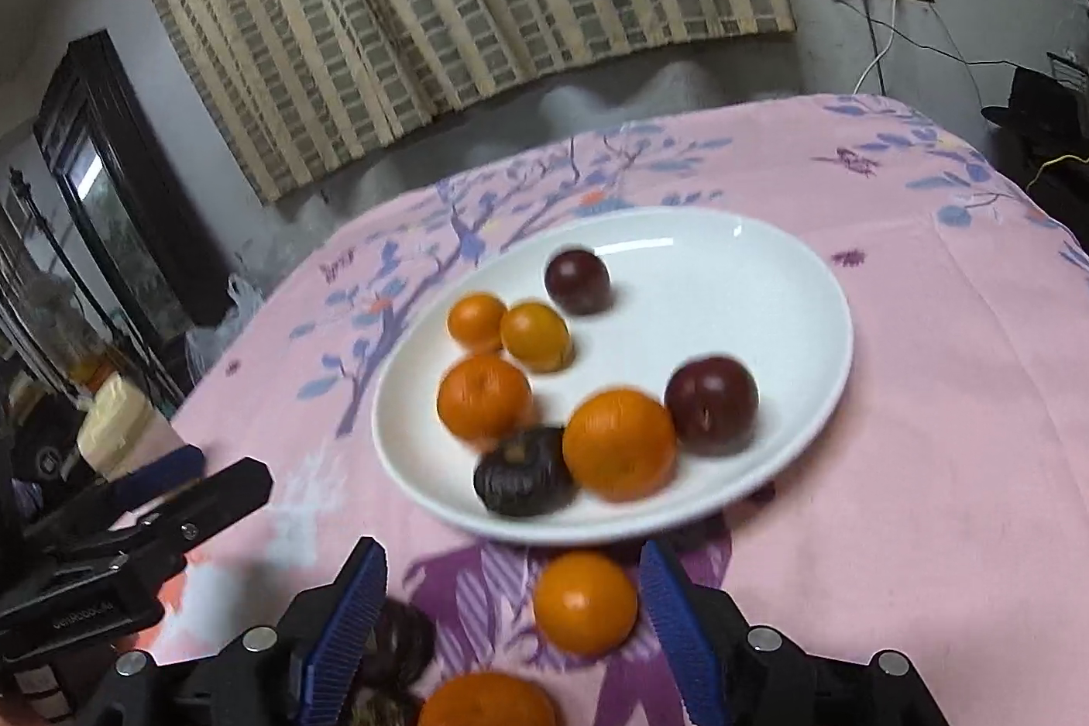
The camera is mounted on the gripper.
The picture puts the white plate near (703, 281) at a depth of ten inches.
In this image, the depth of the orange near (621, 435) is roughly seven inches.
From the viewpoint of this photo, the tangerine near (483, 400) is nine inches away.
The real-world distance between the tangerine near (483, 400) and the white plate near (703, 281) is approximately six inches.
